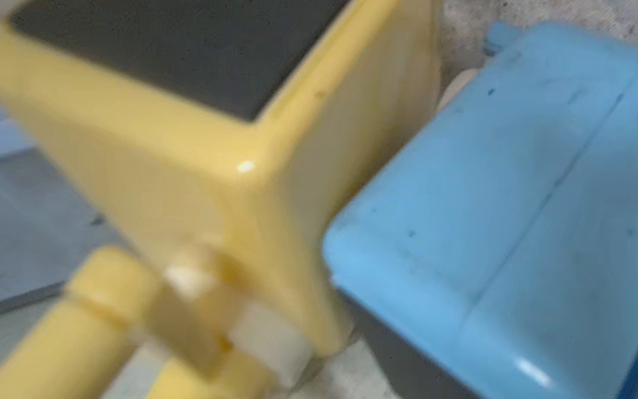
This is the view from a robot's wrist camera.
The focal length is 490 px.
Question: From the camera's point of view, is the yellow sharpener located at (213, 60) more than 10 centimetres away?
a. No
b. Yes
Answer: a. No

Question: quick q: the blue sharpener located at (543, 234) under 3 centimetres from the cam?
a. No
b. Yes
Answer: a. No

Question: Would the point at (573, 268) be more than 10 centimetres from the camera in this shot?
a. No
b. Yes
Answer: a. No

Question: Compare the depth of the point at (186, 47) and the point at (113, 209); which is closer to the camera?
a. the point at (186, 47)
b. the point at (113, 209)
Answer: a. the point at (186, 47)

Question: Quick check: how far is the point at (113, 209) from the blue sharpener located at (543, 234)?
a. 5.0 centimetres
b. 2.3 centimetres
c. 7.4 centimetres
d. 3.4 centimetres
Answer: c. 7.4 centimetres

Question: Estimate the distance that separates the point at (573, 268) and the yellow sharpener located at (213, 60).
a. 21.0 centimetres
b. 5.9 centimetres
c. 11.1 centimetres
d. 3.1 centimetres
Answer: b. 5.9 centimetres

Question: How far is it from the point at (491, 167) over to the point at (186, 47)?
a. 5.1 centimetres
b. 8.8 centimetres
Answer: a. 5.1 centimetres

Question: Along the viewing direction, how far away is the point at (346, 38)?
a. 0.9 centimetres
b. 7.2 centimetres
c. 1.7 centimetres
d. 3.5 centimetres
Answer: b. 7.2 centimetres

